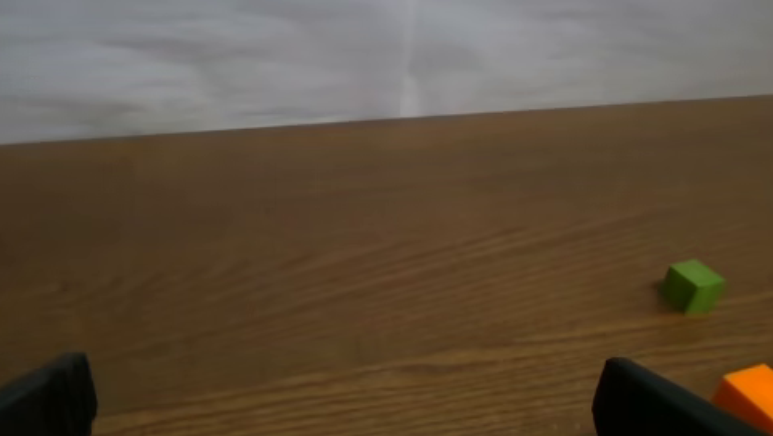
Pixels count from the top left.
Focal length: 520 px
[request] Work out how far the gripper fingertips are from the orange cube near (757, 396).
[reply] 230 millimeters
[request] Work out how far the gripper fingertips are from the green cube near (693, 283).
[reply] 374 millimeters
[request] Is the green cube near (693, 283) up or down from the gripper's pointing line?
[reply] down
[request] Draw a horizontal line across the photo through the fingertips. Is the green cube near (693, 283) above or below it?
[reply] above
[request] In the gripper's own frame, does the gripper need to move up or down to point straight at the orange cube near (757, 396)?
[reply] down
